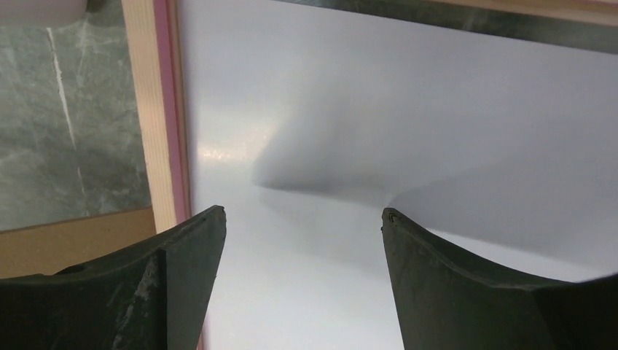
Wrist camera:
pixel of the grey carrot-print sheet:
Not in this picture
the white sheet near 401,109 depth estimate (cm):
13.5
